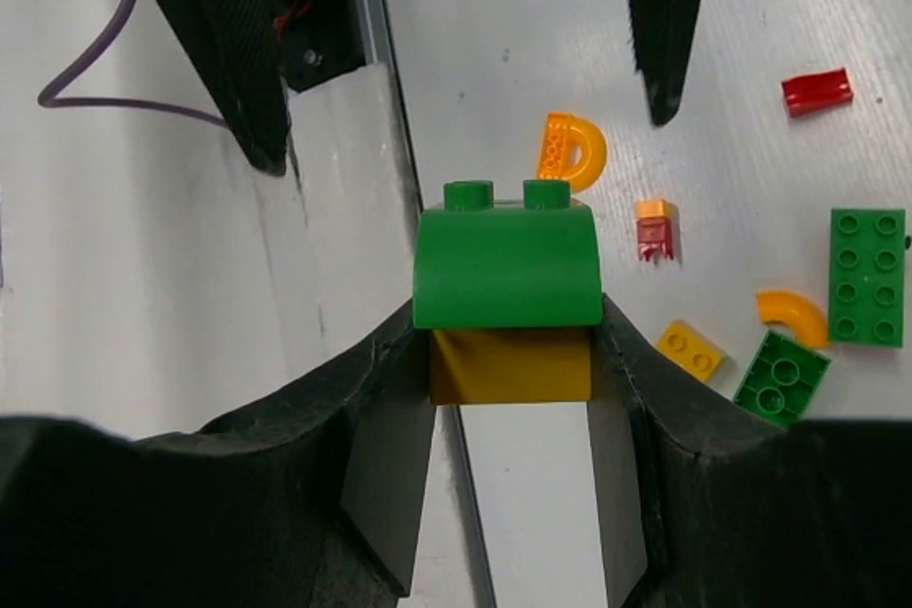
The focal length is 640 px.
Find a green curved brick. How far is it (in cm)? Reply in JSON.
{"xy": [496, 262], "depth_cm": 11.1}
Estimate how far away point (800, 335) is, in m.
0.326
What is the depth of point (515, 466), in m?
0.392
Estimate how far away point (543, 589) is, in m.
0.377
